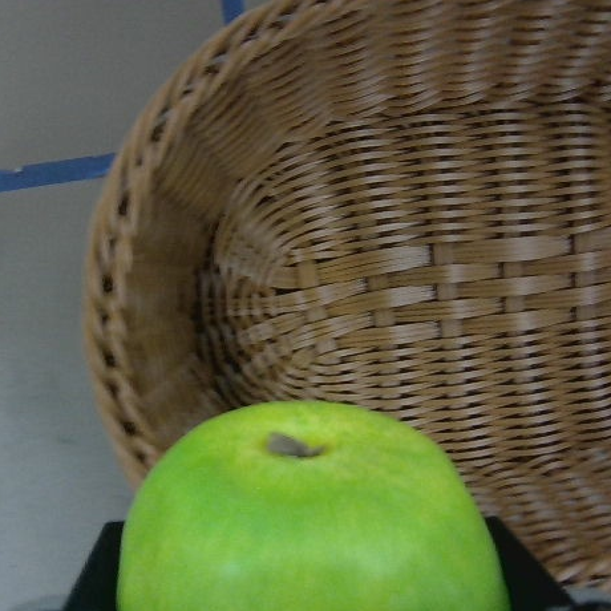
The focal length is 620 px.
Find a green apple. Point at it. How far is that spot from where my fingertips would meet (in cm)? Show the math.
Where the fingertips would meet: at (299, 539), depth ≈ 16.0 cm
Green apple: at (294, 517), depth ≈ 12.8 cm
Ahead = object depth - fingertip depth = 12.8 - 16.0 = -3.2 cm
Right of the fingertips ≈ -0.3 cm
Down from the fingertips ≈ -1.6 cm
Total distance = sqrt(ahead^2 + right^2 + down^2) = sqrt((-3.2)^2 + (-0.3)^2 + (-1.6)^2) = 3.6 cm
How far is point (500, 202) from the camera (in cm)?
28.8
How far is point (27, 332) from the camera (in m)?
0.285
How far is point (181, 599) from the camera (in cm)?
12.1
